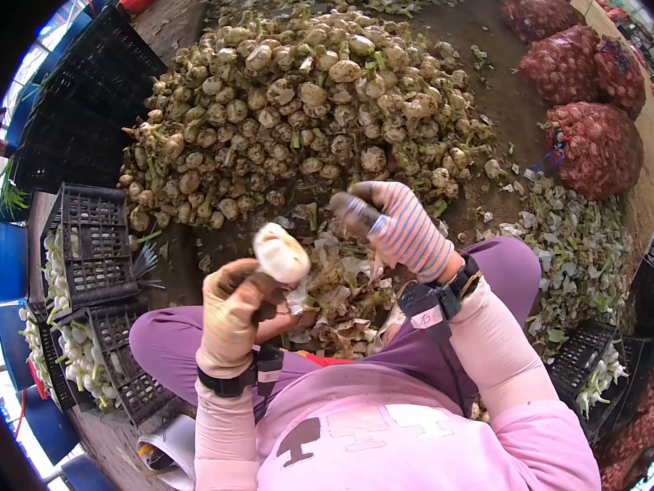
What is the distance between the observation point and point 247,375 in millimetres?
249

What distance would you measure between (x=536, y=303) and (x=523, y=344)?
596mm

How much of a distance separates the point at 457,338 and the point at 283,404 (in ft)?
0.80

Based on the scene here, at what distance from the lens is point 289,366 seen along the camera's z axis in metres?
0.40

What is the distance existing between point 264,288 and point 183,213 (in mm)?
494

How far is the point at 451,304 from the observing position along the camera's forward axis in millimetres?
214

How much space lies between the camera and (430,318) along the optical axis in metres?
0.21

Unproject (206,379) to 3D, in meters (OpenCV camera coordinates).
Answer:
(-0.133, 0.139, 0.218)

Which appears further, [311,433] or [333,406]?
[333,406]

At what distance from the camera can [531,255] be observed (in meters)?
0.25

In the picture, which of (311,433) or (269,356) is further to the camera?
(269,356)

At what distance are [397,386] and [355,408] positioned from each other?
0.06 m

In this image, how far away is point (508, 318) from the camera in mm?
222

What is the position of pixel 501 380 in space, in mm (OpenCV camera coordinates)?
(192, 151, 201)

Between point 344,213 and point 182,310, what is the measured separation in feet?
1.08

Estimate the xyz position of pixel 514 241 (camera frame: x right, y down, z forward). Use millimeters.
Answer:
(242, -7, 261)

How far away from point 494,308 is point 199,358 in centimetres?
32.0

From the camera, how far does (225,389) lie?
0.23 metres

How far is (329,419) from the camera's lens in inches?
8.82

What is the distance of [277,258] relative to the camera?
206mm
